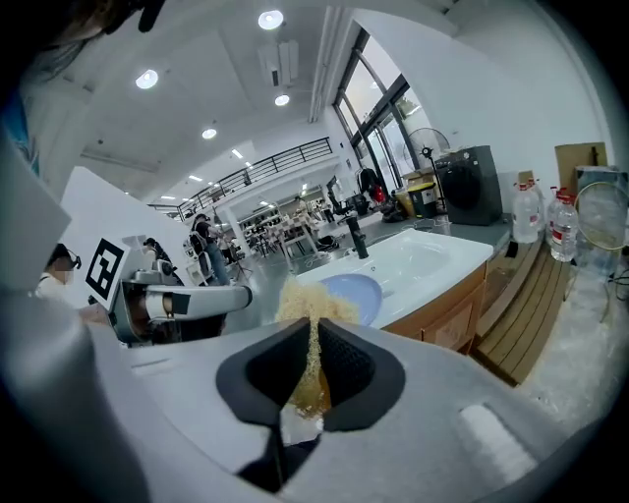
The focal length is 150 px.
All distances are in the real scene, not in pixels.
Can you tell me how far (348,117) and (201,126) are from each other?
5.288 m

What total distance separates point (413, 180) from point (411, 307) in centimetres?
318.3

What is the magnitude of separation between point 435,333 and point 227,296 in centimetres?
48.8

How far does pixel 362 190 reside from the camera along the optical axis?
14.508 ft

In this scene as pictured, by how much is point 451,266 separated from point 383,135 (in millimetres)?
4373

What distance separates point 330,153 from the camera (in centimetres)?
556.2

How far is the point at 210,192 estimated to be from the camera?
18.882 ft

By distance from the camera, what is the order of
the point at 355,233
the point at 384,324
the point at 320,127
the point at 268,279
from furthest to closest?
the point at 320,127, the point at 268,279, the point at 355,233, the point at 384,324

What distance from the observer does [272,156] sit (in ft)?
17.995

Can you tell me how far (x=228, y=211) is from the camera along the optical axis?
5787mm

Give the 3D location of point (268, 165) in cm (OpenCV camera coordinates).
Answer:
(-192.0, -347.5, 572.5)

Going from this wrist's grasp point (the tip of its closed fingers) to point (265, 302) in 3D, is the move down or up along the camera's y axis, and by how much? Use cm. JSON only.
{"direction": "down", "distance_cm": 64.4}

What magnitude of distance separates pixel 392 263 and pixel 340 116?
640.5 centimetres

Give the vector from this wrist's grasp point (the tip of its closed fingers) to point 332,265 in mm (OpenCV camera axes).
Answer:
(86, 26, 522)

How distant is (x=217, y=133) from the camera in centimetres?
426.2

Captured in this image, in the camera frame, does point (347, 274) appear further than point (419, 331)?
Yes

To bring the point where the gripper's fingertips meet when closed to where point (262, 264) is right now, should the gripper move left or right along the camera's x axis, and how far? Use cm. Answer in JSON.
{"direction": "left", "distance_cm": 126.9}

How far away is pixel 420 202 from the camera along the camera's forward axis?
205.0 cm

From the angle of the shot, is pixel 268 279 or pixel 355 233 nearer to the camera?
pixel 355 233

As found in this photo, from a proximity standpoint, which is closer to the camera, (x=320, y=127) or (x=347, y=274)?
(x=347, y=274)

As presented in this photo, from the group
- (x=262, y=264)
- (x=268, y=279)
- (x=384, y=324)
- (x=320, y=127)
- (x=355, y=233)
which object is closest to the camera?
(x=384, y=324)

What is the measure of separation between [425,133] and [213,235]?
13.635 feet

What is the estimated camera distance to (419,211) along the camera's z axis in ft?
7.074

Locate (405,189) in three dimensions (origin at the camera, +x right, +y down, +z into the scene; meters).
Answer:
(1.868, -1.191, 2.658)

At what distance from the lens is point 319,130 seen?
541.7 centimetres

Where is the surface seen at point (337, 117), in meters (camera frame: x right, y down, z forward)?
(0.898, -4.962, 4.587)

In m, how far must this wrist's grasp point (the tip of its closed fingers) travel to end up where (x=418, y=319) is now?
0.323
